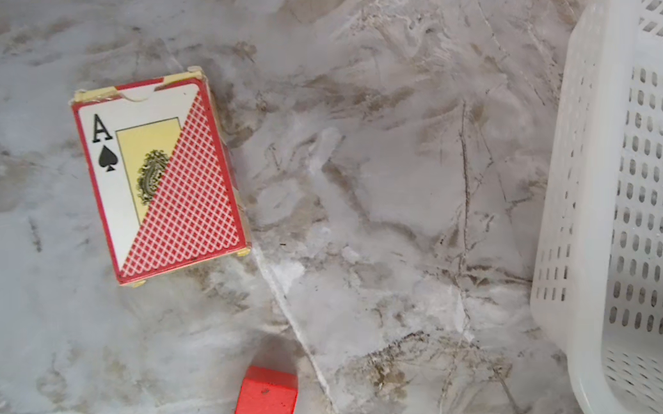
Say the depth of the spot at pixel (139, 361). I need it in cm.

24.1cm

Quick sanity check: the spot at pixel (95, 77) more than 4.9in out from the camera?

yes

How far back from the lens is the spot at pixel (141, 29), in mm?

260mm

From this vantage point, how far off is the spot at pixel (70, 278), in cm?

24.3cm

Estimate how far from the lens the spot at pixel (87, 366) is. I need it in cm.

23.9cm

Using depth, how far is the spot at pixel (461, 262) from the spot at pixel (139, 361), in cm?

18.8cm

